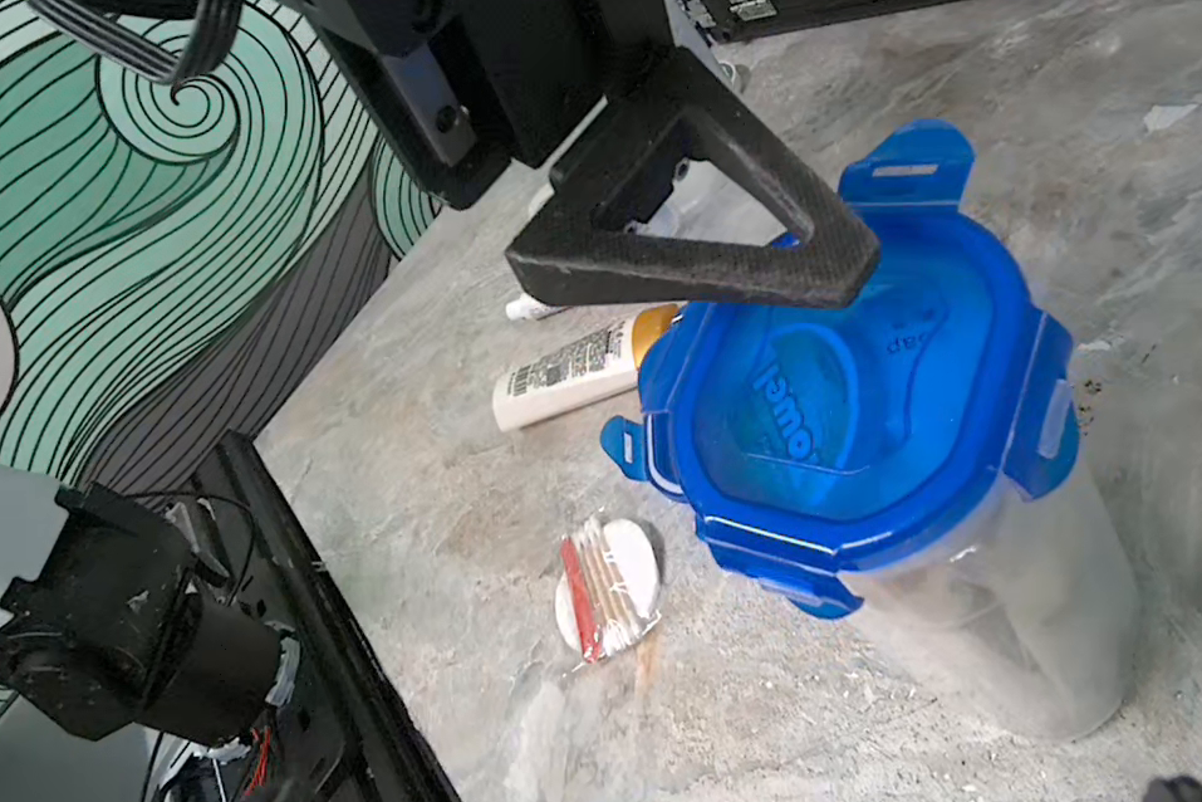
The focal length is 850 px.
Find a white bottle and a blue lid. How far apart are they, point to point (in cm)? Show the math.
White bottle: pixel (594, 366), depth ≈ 45.4 cm
Blue lid: pixel (837, 429), depth ≈ 18.3 cm
Offset in the image plane ≈ 8.7 cm
Depth offset = 45.4 - 18.3 = 27.1 cm
Straight-line distance = √(offset in the image plane² + depth offset²) = √(8.7² + 27.1²) = 28.5 cm
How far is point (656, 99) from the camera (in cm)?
20.4
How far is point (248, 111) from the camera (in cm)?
68.4
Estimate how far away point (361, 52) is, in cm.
16.7
